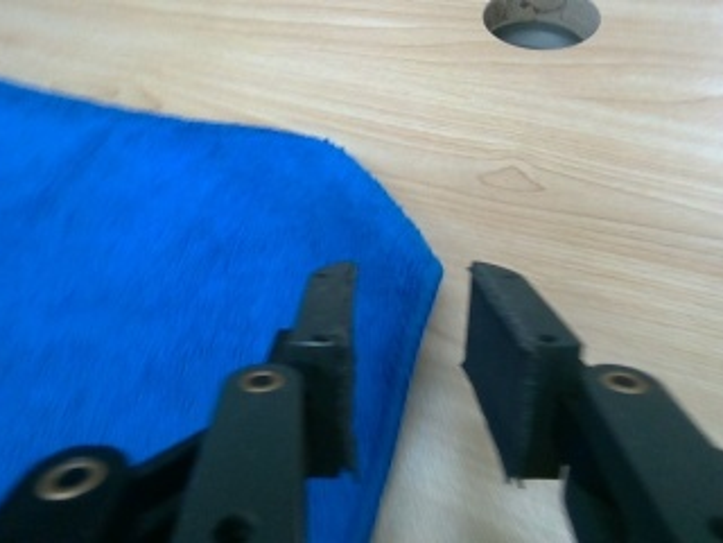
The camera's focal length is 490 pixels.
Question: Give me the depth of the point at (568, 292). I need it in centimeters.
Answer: 14 centimeters.

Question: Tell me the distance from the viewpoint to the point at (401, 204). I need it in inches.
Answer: 7 inches.

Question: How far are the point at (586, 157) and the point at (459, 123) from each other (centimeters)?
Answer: 5 centimeters.

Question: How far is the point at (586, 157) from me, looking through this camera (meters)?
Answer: 0.17 meters.

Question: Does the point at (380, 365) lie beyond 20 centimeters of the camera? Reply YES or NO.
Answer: NO.

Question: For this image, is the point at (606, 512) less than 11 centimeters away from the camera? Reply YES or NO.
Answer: YES.

